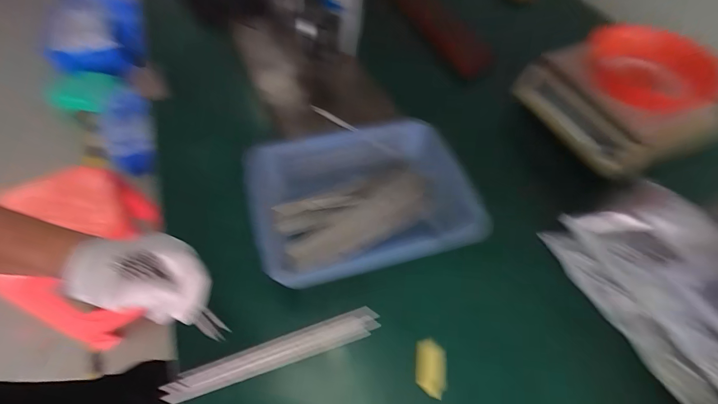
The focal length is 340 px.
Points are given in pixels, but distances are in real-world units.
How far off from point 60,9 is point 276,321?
59.29 inches

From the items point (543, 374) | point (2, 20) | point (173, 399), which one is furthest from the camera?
point (2, 20)

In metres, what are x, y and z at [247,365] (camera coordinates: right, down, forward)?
(-0.143, 0.209, 0.431)

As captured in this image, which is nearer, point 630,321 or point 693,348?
point 693,348

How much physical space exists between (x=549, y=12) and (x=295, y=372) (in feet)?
4.225

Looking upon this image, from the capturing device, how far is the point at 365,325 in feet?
1.548

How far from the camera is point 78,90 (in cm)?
128.5

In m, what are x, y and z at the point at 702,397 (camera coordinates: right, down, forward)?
(0.417, 0.238, 0.410)

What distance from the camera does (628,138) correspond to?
0.574 metres

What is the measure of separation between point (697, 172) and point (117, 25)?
1801mm

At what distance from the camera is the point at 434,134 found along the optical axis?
55.9 centimetres

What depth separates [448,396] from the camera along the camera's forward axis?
500 mm

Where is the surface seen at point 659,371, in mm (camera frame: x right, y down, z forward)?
(393, 222, 442)

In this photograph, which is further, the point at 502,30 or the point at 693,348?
the point at 502,30

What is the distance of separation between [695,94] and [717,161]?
12.7 centimetres

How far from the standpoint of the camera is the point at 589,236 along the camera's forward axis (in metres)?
0.495

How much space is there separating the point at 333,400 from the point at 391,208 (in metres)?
0.733

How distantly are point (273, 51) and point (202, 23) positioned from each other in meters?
0.242

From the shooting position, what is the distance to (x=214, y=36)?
83.7cm

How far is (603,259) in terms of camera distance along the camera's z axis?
1.602ft

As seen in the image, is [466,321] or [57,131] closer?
[466,321]

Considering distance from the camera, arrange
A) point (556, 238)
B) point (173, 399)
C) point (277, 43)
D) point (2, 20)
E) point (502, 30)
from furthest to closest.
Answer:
point (2, 20), point (502, 30), point (277, 43), point (556, 238), point (173, 399)

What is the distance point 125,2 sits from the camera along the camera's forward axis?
1272 millimetres
